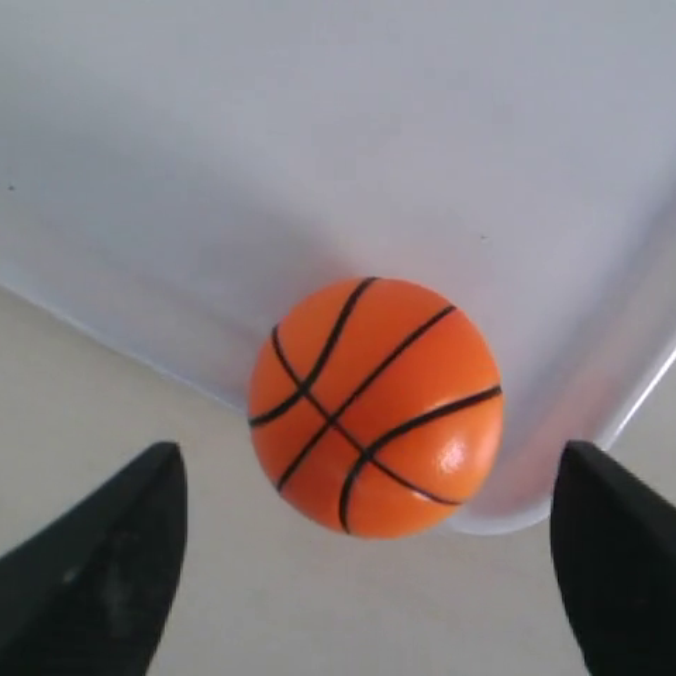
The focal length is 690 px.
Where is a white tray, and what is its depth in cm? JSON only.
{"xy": [351, 155], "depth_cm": 18.4}
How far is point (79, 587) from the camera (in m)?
0.078
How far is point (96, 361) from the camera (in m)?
0.192
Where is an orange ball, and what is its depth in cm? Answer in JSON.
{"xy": [375, 409], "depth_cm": 13.9}
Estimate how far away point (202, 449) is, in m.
0.199
